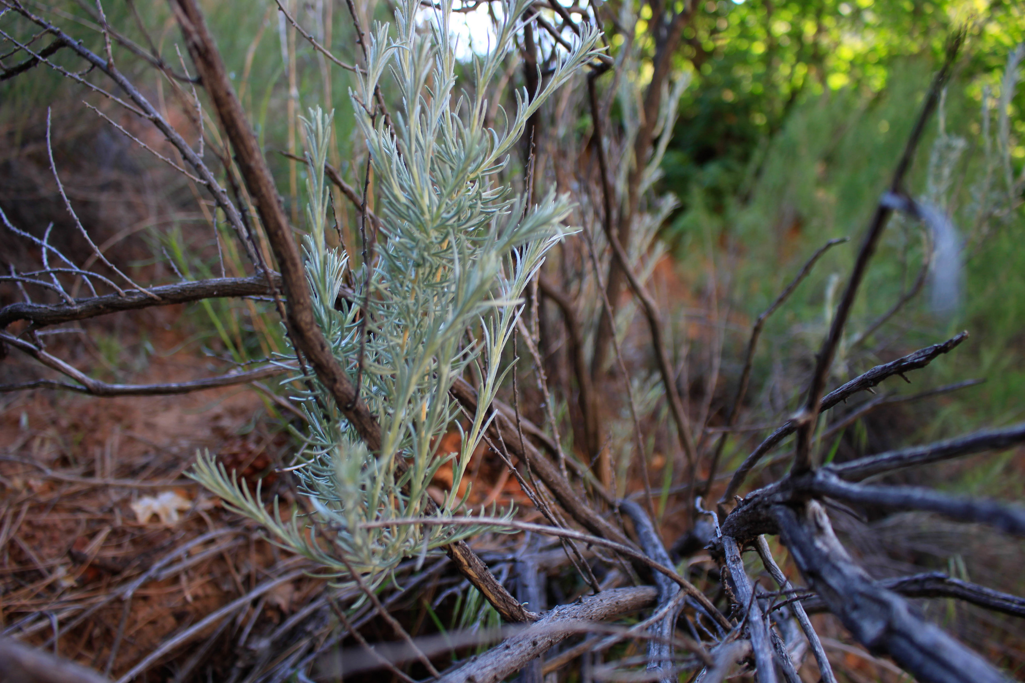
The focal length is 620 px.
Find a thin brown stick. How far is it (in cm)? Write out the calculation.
Pixel: (862, 266)
Opposite edges: (791, 469), (954, 33)
Apparent size = sqrt((954 - 791)^2 + (469 - 33)^2) = 465 px
True size ≈ 28.0 cm
Depth = focal length * true size / apparent size = 620 * 28.0 / 465 = 37.3 cm
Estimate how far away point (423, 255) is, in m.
0.46
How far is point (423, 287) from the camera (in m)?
0.47
